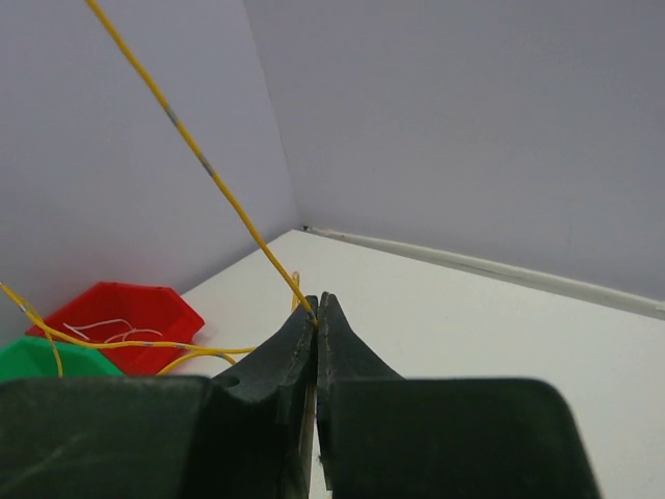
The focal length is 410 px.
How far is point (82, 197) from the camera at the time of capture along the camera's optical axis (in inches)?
22.45

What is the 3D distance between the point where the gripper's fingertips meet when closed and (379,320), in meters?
0.388

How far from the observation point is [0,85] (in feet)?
1.581

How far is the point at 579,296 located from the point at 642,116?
0.213 m

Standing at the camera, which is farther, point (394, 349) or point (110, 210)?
point (110, 210)

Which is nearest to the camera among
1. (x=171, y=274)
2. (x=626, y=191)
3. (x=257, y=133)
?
(x=626, y=191)

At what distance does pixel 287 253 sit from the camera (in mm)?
745

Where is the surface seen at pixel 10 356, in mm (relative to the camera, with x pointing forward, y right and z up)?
(494, -394, -126)

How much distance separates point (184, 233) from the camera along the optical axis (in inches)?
27.53

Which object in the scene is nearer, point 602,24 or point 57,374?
point 602,24

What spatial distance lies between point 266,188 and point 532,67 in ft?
1.682

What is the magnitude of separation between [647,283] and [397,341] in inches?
11.94

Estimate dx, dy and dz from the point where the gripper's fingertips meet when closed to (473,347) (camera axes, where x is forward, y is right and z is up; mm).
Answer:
(304, 159, -86)

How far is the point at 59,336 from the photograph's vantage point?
0.522m

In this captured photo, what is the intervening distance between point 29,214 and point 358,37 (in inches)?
19.65

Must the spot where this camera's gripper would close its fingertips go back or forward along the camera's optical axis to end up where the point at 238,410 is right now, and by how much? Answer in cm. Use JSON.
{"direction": "back", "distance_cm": 10.8}

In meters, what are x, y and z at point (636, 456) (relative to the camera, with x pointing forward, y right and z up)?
(0.319, 0.237, -0.160)

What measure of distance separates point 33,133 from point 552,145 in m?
0.636

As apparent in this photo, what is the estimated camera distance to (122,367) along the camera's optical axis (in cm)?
46.1

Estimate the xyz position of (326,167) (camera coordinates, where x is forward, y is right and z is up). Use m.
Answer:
(0.748, -0.014, 0.154)

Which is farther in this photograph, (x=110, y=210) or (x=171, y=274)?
(x=171, y=274)

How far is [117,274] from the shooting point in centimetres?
62.8

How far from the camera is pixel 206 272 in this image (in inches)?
29.38

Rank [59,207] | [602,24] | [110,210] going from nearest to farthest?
[602,24] → [59,207] → [110,210]

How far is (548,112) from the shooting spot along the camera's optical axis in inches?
18.07

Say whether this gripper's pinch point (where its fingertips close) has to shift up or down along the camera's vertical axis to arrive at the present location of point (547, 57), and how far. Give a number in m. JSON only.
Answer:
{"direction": "up", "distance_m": 0.226}

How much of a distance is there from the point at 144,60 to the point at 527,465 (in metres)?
0.701
